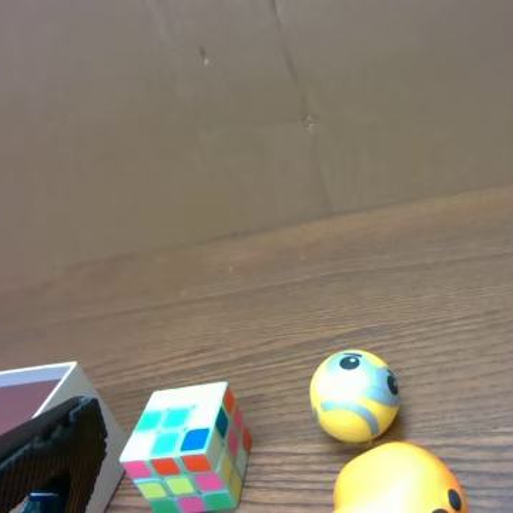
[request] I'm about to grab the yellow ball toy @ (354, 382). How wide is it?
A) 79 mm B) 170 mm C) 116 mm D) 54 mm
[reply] D
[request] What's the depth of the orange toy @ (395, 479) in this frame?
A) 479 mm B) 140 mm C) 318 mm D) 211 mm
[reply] D
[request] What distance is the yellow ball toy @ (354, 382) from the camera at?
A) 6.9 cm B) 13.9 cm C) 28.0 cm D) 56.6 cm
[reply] C
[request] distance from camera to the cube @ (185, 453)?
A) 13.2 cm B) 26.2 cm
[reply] B
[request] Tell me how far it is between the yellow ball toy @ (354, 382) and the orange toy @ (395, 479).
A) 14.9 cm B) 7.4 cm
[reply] B
